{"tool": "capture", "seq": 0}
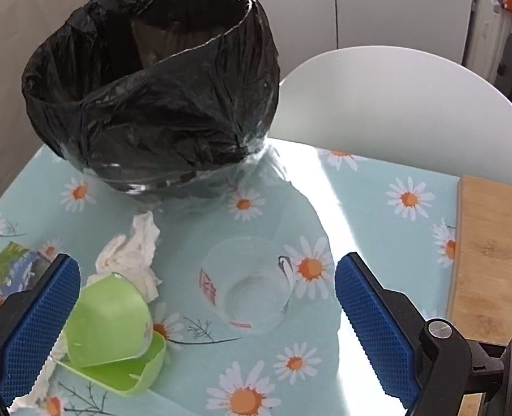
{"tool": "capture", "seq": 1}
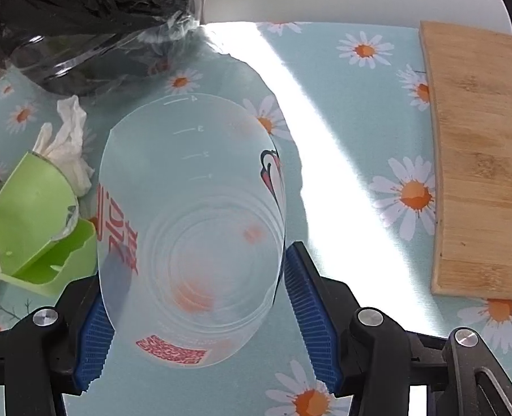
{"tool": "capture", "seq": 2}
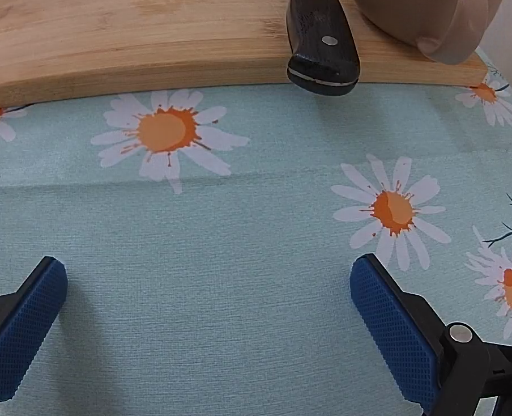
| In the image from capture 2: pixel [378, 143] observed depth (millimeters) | 153 |
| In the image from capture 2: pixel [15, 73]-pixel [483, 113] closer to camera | pixel [15, 73] |
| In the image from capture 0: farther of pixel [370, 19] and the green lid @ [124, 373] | pixel [370, 19] |
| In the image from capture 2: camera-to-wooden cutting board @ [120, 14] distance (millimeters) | 163 |
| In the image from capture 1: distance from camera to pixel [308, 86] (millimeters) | 284 |
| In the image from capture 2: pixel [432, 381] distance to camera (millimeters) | 66 |
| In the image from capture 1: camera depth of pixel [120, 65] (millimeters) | 264 |
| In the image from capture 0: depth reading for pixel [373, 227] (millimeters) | 340 |
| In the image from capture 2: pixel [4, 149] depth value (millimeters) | 131 |
